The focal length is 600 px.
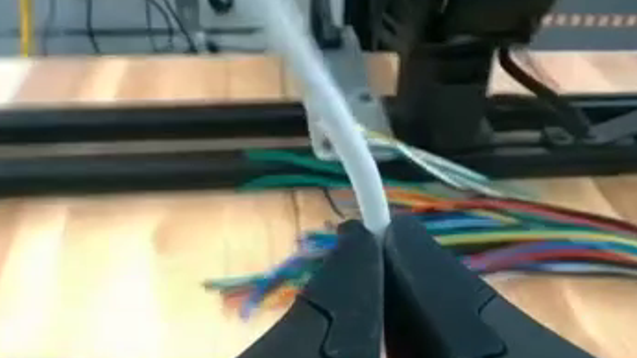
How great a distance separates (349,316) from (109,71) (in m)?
0.46

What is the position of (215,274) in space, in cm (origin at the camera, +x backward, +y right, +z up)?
(-30.6, -5.2, -4.8)

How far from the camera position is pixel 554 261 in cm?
30.9

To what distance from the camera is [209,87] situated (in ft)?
1.51

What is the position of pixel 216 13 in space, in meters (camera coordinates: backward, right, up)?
(-2.408, -0.413, 0.674)

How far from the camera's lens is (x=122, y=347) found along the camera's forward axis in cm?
26.9

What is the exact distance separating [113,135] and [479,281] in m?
0.34

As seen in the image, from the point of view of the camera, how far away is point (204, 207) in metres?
0.35

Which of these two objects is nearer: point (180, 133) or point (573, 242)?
point (573, 242)

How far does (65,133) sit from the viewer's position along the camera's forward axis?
378 millimetres

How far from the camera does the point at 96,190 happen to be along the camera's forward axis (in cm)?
34.9

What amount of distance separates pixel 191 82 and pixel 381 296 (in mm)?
412

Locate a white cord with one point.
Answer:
[279,26]

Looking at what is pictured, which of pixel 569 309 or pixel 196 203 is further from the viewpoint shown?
pixel 196 203

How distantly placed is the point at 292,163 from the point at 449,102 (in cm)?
9.8

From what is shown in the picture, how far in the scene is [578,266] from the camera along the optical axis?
0.31 meters

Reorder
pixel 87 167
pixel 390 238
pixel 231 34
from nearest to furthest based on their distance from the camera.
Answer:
pixel 390 238 < pixel 87 167 < pixel 231 34

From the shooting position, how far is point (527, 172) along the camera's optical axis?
36.7cm
